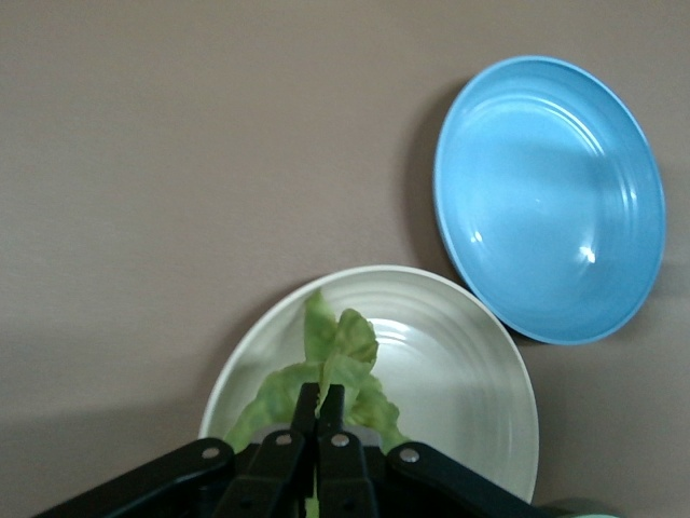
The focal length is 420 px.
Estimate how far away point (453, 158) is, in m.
0.28
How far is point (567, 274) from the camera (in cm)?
30.2
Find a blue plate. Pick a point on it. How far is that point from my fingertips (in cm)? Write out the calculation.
Where the fingertips would meet: pixel (322, 421), depth ~ 16.4 cm
Blue plate: pixel (550, 193), depth ~ 30.5 cm
Ahead = object depth - fingertip depth = 30.5 - 16.4 = 14.1 cm
Right of the fingertips ~ 15.8 cm
Down from the fingertips ~ -11.3 cm
Straight-line distance = sqrt(ahead**2 + right**2 + down**2) = sqrt(14.1**2 + 15.8**2 + (-11.3)**2) = 24.0 cm
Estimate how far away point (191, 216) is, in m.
0.23
